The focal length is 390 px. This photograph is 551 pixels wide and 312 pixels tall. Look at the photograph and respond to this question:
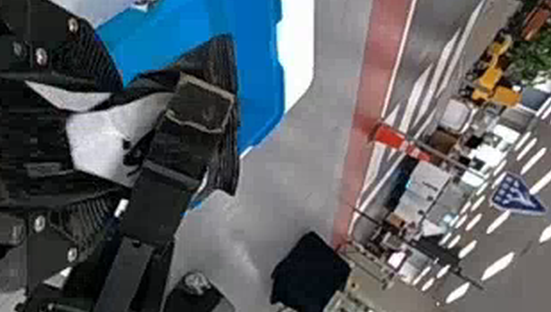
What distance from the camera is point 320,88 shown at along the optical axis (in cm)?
301.9

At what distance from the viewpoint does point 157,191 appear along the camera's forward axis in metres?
0.168

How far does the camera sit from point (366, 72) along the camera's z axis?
3.634m

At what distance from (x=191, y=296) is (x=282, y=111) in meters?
2.574

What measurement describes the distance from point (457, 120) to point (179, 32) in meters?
9.173

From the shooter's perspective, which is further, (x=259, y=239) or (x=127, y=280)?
(x=259, y=239)

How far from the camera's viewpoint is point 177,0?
34.8 cm

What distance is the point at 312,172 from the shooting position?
395.4cm

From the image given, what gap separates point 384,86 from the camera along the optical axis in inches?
168.67

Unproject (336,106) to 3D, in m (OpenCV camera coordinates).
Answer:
(0.534, -0.452, 3.505)

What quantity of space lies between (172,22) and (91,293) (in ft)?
1.110

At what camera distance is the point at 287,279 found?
4.666 meters

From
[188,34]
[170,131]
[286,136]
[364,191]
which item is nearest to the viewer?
[170,131]

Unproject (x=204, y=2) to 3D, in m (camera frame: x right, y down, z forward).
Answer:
(-0.090, -0.193, 0.469)

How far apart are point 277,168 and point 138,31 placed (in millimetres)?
2875

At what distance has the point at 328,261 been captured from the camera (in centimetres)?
482.2

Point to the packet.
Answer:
(13, 150)

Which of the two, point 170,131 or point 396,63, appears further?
point 396,63
